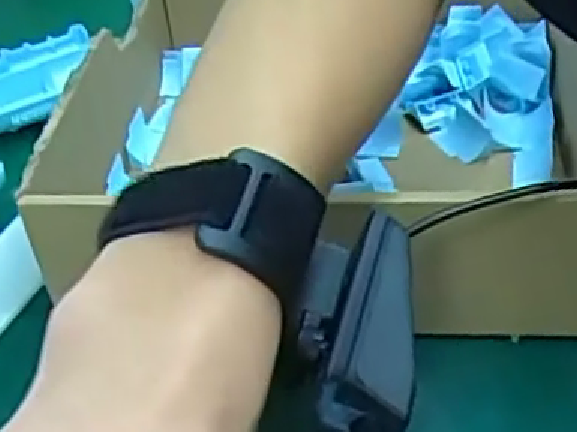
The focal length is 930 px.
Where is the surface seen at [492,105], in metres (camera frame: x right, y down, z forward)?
(0.108, -0.058, 0.490)

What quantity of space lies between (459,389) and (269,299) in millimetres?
156

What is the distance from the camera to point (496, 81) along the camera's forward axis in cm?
49.2

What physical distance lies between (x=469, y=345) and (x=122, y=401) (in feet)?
0.656

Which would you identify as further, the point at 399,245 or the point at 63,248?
the point at 63,248

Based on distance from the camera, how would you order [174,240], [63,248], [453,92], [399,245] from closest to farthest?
[174,240], [399,245], [63,248], [453,92]

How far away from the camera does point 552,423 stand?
1.168 ft

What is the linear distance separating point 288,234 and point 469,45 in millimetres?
298

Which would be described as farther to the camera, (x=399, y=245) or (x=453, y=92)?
(x=453, y=92)

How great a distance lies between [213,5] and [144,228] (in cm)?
34.3

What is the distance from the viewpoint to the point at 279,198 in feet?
0.805

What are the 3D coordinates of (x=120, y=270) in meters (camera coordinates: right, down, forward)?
(-0.043, 0.014, 0.244)

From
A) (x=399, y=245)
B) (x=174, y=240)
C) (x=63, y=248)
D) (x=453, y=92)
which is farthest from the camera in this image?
(x=453, y=92)

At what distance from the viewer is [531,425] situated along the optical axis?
35.5 cm

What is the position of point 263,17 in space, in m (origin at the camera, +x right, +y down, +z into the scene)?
(-0.008, -0.063, 0.294)

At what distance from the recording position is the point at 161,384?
8.53 inches

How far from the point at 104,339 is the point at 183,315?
0.020 m

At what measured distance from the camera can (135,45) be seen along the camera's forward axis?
0.483 metres

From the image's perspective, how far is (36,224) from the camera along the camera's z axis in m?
0.364

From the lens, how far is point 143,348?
0.731 ft

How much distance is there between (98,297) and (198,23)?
0.370 metres

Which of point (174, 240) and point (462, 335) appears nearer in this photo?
point (174, 240)

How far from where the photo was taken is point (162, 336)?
0.224m
